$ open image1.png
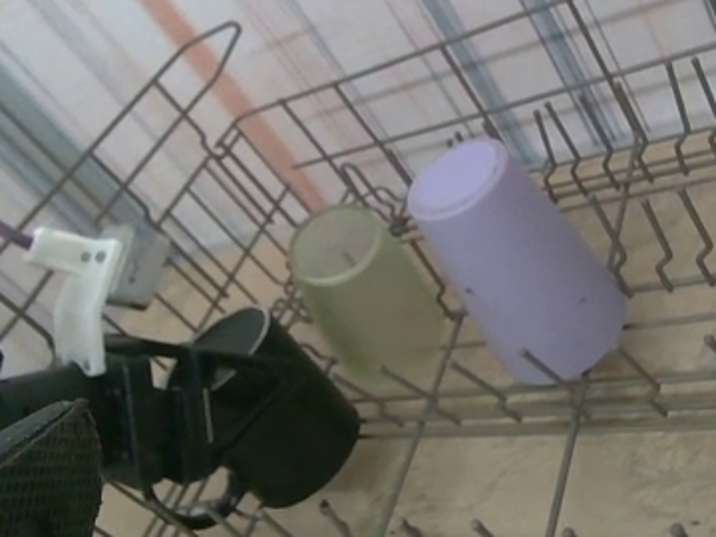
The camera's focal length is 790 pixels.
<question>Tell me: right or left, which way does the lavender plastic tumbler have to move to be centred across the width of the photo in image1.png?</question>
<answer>Left</answer>
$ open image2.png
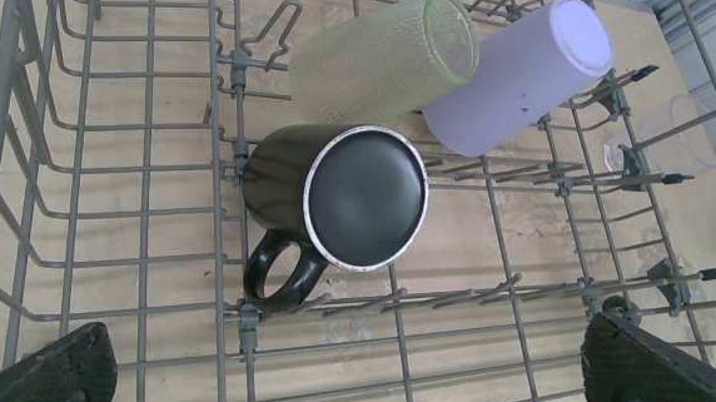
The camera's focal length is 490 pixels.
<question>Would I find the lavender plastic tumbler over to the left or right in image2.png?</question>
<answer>Right</answer>
